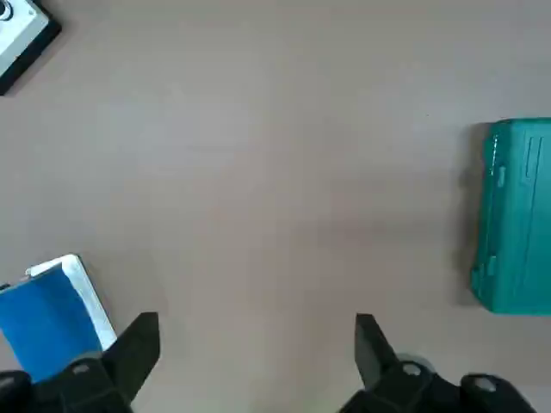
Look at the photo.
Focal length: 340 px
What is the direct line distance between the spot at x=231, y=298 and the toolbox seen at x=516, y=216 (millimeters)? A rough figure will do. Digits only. 533
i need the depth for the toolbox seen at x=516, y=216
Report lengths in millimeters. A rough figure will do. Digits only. 558
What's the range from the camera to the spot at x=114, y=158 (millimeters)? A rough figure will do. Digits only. 614
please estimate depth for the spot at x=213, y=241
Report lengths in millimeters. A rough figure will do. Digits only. 643
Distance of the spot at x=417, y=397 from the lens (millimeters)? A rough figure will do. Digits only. 84
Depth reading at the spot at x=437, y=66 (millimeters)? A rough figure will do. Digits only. 585
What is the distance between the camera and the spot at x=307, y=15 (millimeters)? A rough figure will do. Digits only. 571
